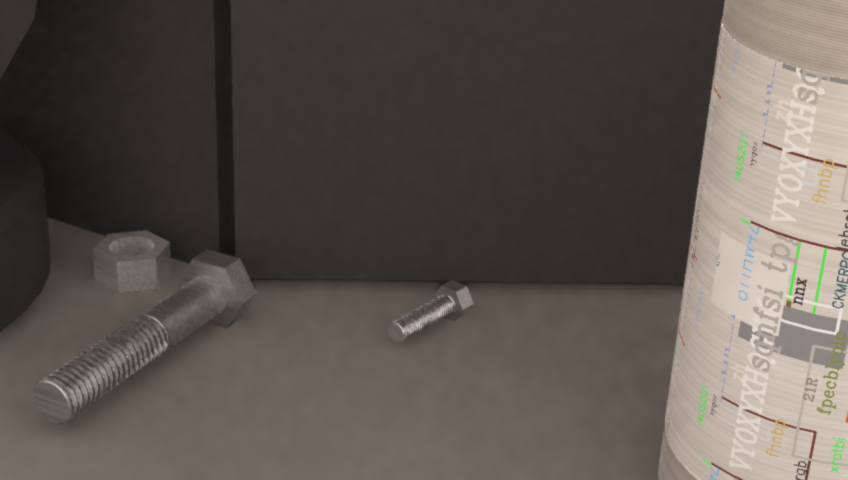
**Which one's nearer, point [349, 124] or point [801, 113]? Answer in a sentence.**
When point [349, 124] and point [801, 113] are compared by distance to the camera, the closer is point [801, 113].

**Is point [479, 318] less than 720 mm from the camera?**
Yes.

**What's the depth of the bolt at [433, 311] in this frame? No need to be exact. Answer in a sentence.**
The range from the camera to the bolt at [433, 311] is 374 mm.

**Roughly how far is the bolt at [433, 311] from point [349, 124] in the actual scene? No need to be exact. Answer in a sentence.**
As the crow flies, the bolt at [433, 311] to point [349, 124] is 57 mm.

**Guess how far the nut at [132, 261] is from the lens. No need to be exact. Answer in a sentence.**
The distance between the lens and the nut at [132, 261] is 386 mm.

**Given 300 mm, is point [300, 91] nearer the camera than that?**
No.

**What's the range from the camera to point [163, 184]? No need to be exact. Answer in a sentence.**
The distance between the camera and point [163, 184] comes out to 401 mm.

